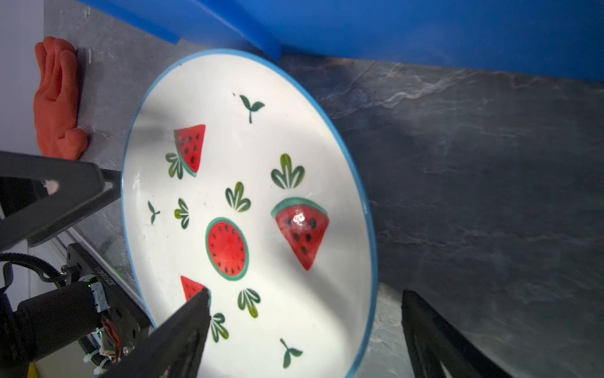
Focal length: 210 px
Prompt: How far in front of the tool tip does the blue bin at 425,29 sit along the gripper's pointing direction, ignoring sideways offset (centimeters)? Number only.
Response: 2.5

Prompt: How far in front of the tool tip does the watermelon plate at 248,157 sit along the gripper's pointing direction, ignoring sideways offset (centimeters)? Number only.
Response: 5.7

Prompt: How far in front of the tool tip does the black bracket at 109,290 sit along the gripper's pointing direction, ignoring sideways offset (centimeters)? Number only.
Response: 11.6

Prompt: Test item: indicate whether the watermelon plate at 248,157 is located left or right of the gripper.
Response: left

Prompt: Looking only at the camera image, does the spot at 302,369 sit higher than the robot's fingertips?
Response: no

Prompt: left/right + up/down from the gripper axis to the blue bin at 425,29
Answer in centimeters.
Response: right by 4.2, up by 9.8

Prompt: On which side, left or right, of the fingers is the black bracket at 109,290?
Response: left

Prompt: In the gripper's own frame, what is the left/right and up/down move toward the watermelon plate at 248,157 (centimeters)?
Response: left by 3.2, up by 4.3

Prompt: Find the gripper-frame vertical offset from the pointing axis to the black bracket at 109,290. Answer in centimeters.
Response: down by 13.9

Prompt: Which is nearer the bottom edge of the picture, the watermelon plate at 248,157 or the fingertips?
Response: the fingertips

